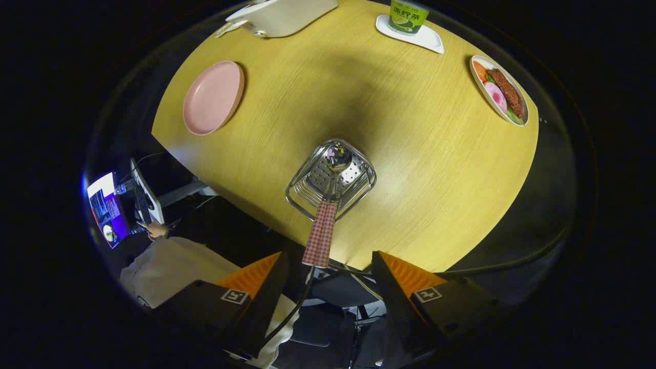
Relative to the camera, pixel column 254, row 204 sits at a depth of 33.5 cm.
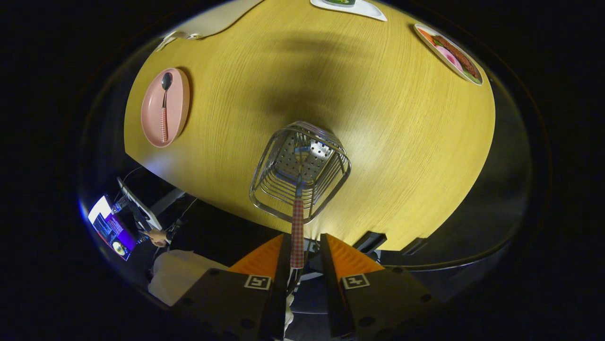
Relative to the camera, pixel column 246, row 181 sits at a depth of 27.0 cm.
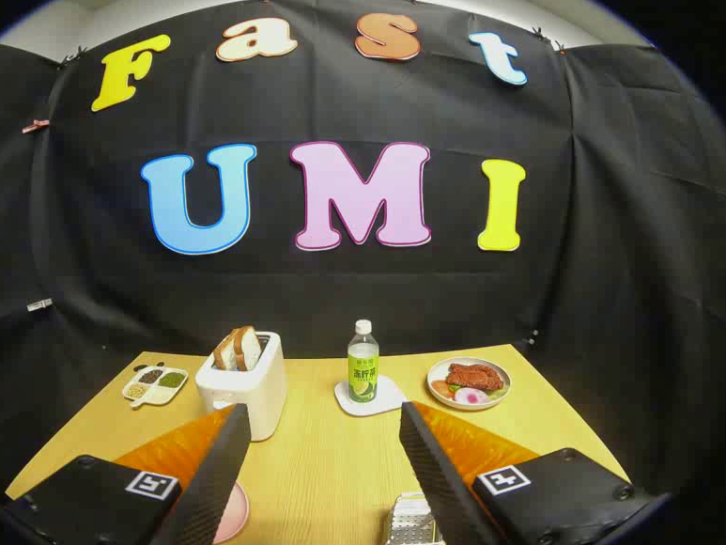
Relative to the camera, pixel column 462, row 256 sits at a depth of 85.2 cm.
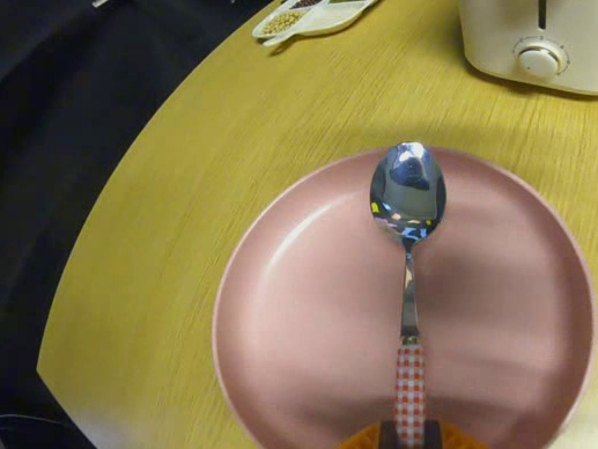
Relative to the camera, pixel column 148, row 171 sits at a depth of 39.5 cm.
